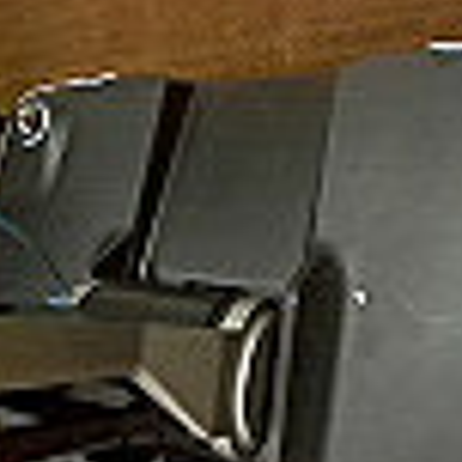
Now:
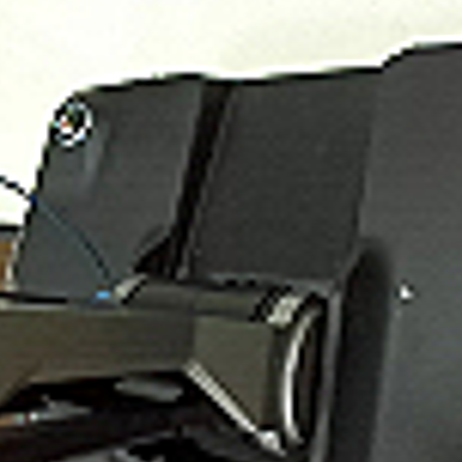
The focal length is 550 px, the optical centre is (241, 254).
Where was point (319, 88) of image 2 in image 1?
[280, 92]
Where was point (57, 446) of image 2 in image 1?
[2, 458]
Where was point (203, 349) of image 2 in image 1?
[152, 356]
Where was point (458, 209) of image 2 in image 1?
[411, 216]
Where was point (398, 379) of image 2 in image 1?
[350, 383]
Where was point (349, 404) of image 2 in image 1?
[303, 408]
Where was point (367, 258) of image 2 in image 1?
[322, 263]
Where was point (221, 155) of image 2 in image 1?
[182, 157]
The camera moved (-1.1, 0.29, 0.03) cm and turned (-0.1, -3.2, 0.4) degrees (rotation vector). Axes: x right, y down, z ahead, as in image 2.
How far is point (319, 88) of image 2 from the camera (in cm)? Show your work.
In image 1: (280, 92)
Lens distortion: small
Corrected for the turn = (280, 92) rotated by (0.1, 3.2, -0.4) degrees = (310, 90)
Shift in x = 310 - 319 = -9 px, too small to triangulate
Depth by eye ≈ 58.1 cm
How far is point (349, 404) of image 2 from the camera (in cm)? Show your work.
In image 1: (303, 408)
Lens distortion: small
Corrected for the turn = (303, 408) rotated by (0.1, 3.2, -0.4) degrees = (335, 408)
Shift in x = 335 - 349 = -14 px
Pixels from centre = 335 - 241 = 94 px
Depth = (focal length · move right - pixels from centre · move ahead) / shift = (550 · (-1.1) - 94 · 0.03) / (-14) = (-605 - 2.82) / (-14) = -607.82 / (-14) = 43.4 cm
